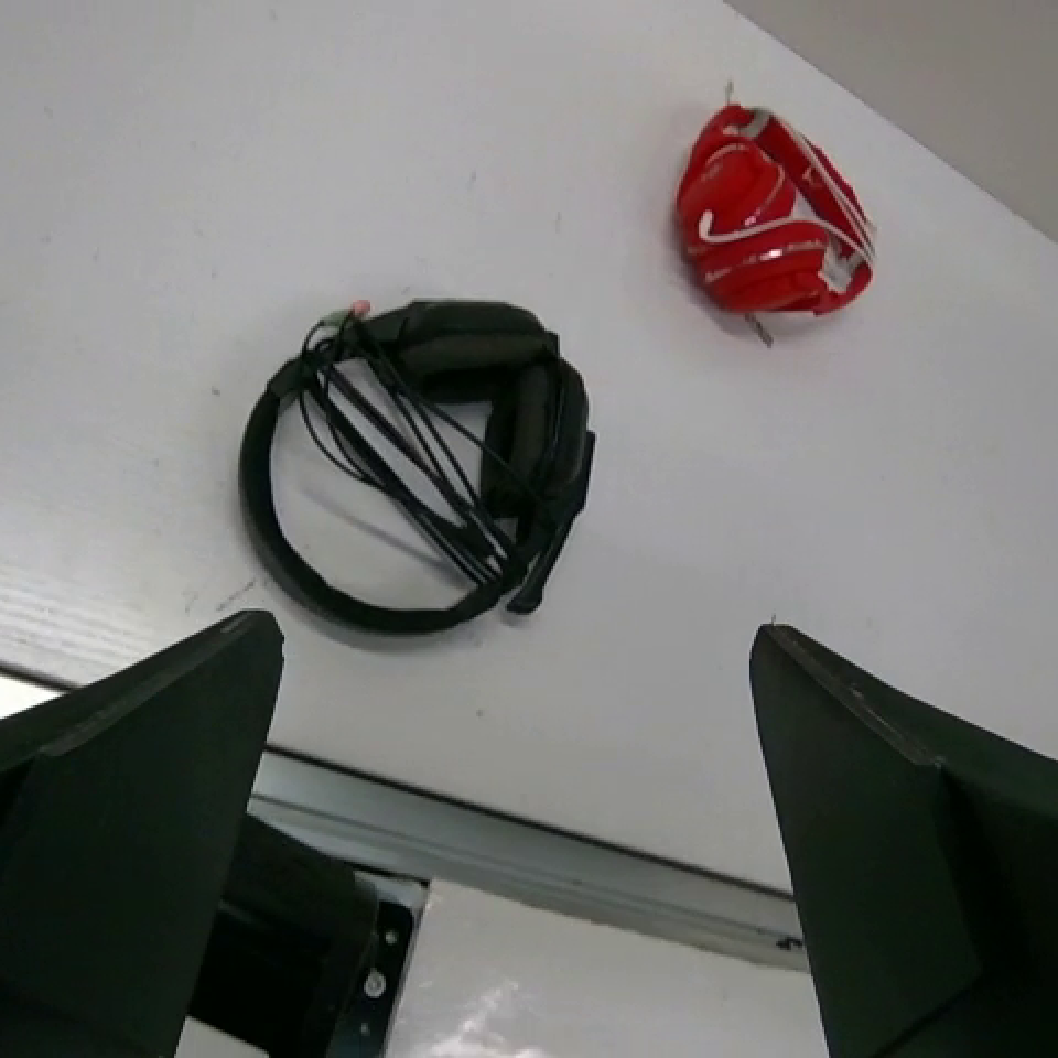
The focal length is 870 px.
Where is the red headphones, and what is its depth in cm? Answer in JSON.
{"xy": [774, 225], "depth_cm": 57.7}
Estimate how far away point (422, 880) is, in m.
0.434
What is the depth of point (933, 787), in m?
0.080
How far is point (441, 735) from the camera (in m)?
0.459
